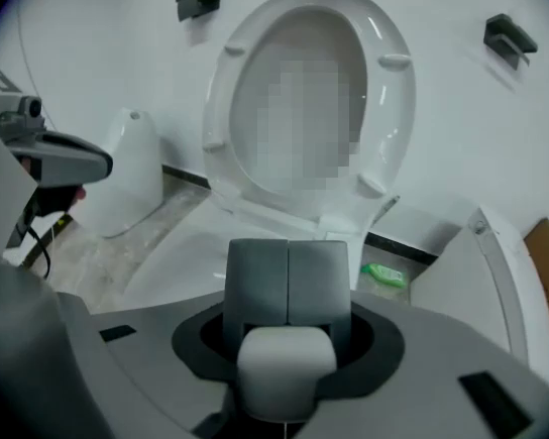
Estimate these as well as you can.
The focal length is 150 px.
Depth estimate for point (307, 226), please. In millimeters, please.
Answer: 273
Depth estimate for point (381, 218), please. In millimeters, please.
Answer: 613
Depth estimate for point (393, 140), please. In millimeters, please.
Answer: 153
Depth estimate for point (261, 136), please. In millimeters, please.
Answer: 265
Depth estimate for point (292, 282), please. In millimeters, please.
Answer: 70
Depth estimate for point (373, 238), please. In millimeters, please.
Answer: 690
